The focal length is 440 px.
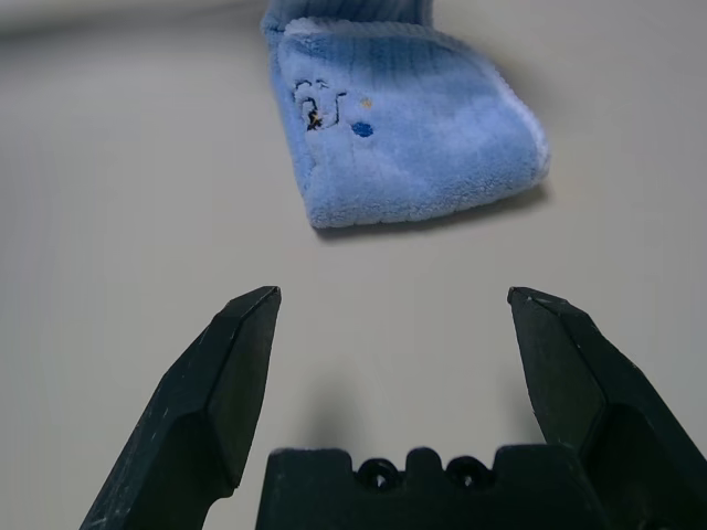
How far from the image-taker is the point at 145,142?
0.791ft

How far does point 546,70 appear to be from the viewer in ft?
0.967

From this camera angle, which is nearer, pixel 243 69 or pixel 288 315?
pixel 288 315

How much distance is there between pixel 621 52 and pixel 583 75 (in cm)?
5.0

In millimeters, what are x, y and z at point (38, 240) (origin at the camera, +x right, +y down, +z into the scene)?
(-143, -12, 200)

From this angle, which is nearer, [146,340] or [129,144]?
[146,340]

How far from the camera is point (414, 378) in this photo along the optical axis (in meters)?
0.165

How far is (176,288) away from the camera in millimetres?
186

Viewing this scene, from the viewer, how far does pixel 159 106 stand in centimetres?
26.1

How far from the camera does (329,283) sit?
0.189 m

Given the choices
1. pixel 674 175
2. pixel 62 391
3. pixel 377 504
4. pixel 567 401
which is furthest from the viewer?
pixel 674 175

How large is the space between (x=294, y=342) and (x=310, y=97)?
131mm

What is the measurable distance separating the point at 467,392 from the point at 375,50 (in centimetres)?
19.3

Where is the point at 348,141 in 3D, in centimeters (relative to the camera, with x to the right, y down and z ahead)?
(0.1, -6.0, 20.9)

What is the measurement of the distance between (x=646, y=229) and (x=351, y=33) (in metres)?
0.191

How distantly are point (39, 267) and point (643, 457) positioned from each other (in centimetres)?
22.2

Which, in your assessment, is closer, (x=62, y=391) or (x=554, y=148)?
(x=62, y=391)

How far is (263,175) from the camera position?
0.228 metres

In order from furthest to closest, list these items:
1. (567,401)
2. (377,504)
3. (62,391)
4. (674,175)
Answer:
(674,175) > (62,391) > (567,401) > (377,504)

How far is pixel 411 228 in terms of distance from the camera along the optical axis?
8.20 inches

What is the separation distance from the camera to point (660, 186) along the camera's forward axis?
9.08 inches

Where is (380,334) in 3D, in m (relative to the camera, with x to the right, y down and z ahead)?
(0.013, 0.027, 0.176)

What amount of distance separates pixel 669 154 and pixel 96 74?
0.354 metres
